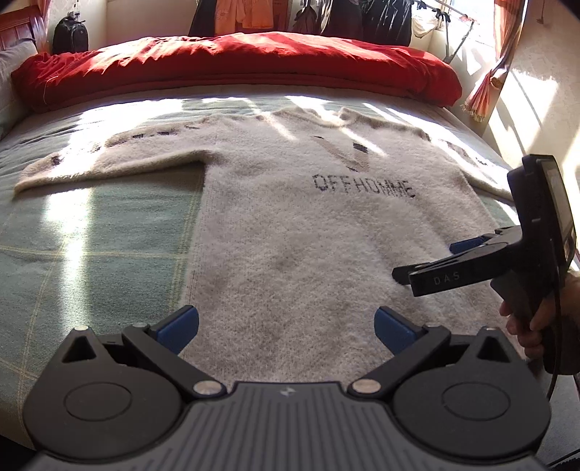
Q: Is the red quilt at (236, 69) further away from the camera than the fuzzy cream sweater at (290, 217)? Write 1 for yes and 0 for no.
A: 1
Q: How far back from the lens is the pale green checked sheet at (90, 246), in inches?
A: It's roughly 9.5 in from the lens.
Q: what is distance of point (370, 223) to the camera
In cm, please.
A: 30.3 cm from the camera.
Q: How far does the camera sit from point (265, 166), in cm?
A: The camera is 35.2 cm from point (265, 166).
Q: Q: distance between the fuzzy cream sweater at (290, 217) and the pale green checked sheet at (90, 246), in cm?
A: About 22.8 cm, straight-line.
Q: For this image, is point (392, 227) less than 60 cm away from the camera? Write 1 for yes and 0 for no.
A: 1
